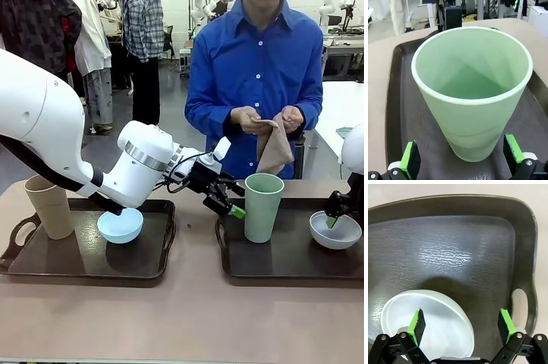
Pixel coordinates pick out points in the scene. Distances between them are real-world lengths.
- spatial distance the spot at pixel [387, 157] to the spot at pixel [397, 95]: 131 mm.
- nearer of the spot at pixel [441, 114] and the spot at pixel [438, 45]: The spot at pixel [441, 114].
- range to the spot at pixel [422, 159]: 221 mm.
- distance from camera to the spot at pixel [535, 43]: 409 mm.
